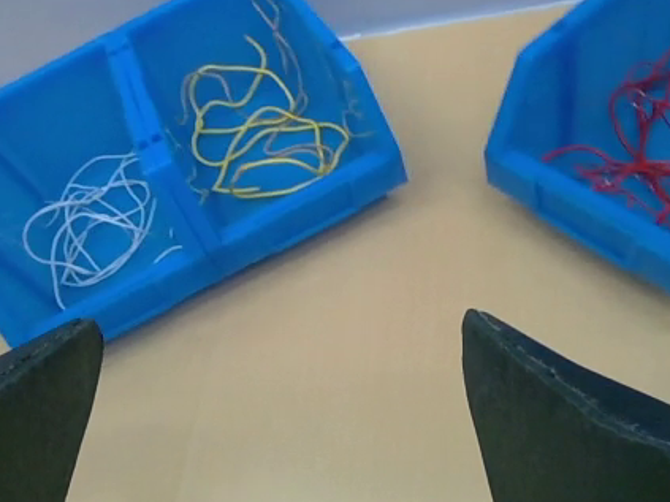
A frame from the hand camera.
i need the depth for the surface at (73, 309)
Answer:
42.6cm
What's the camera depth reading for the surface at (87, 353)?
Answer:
13.7cm
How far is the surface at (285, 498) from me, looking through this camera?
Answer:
37.1cm
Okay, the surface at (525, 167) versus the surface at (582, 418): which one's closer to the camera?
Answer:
the surface at (582, 418)
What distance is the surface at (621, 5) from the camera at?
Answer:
41.6cm
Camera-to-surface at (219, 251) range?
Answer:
42.8cm
